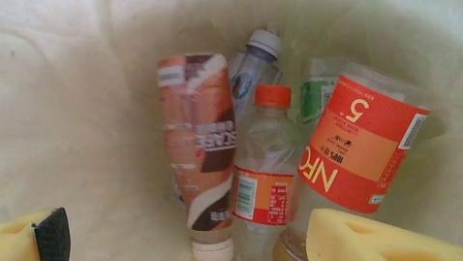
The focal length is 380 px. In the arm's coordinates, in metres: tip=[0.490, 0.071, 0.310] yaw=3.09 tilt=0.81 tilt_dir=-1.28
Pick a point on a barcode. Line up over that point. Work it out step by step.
Barcode: pixel (246, 193)
Where the gripper would land: (281, 208)
Offset right in the image ≈ -0.027 m
Offset up in the image ≈ 0.011 m
Image right, in the arm's axes = (cos(yaw), sin(yaw)) = (cos(3.09), sin(3.09)) = (-0.999, 0.052)
Image up, in the arm's axes = (-sin(yaw), cos(yaw)) = (-0.052, -0.999)
Move = offset right × image right + offset up × image up = -0.027 × (-0.999, 0.052) + 0.011 × (-0.052, -0.999) = (0.026, -0.012) m
New position = tip + move = (0.490, 0.071) + (0.026, -0.012) = (0.516, 0.059) m
Length of the move = √(0.026² + (-0.012)²) = 0.029 m
Lined up before the move (within 0.02 m)? 0.029 ≥ 0.02, so no
